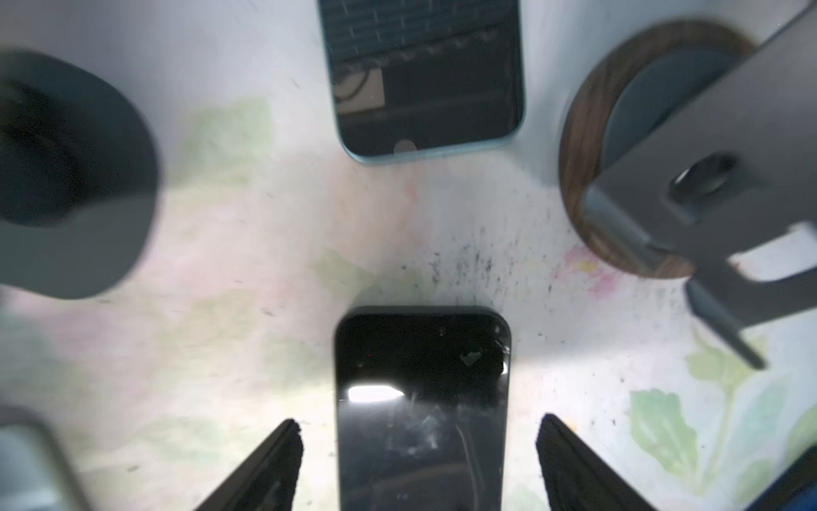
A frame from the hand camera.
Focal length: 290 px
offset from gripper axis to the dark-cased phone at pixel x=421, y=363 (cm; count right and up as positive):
+0.4, +0.3
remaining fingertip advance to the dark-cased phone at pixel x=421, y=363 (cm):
2.6
